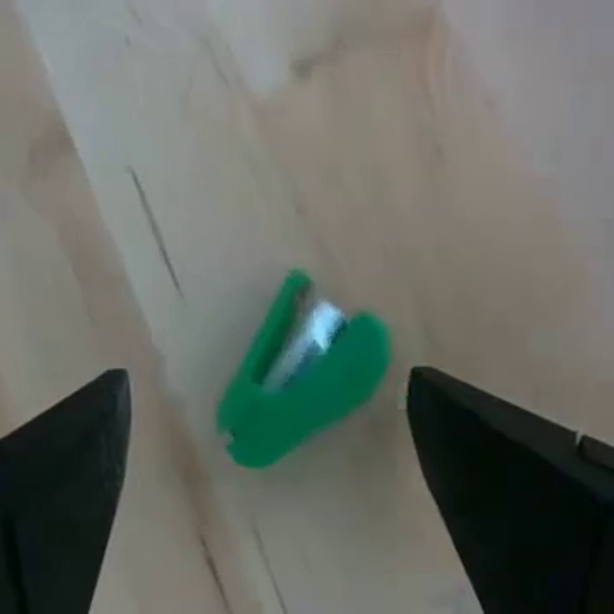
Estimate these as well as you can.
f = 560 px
Query: Depth reading at the green staple remover at (304, 369)? Report lengths in m. Round it.
Result: 0.11 meters.
